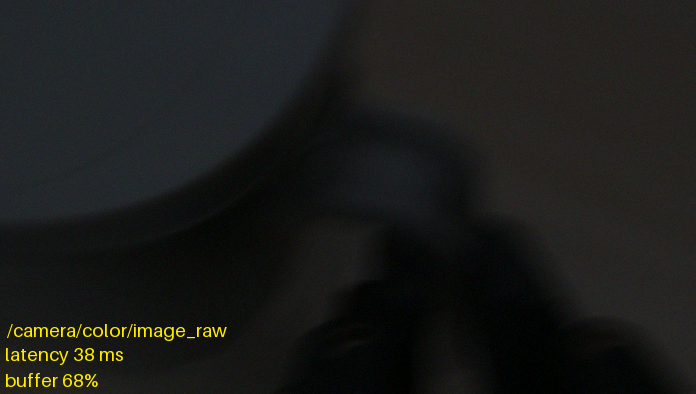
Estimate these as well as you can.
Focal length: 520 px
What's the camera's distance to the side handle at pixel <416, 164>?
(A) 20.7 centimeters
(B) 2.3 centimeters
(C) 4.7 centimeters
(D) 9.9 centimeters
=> (D)
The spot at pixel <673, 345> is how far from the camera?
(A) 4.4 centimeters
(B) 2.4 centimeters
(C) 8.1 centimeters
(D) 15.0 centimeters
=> (D)
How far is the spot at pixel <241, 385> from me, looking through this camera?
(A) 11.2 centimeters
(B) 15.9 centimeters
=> (B)
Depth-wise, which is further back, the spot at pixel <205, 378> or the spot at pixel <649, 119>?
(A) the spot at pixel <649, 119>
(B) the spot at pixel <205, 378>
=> (A)
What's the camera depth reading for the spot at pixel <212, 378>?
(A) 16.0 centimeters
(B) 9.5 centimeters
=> (A)
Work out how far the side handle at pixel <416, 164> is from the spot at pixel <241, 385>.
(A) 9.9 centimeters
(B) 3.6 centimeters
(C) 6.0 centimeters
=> (A)
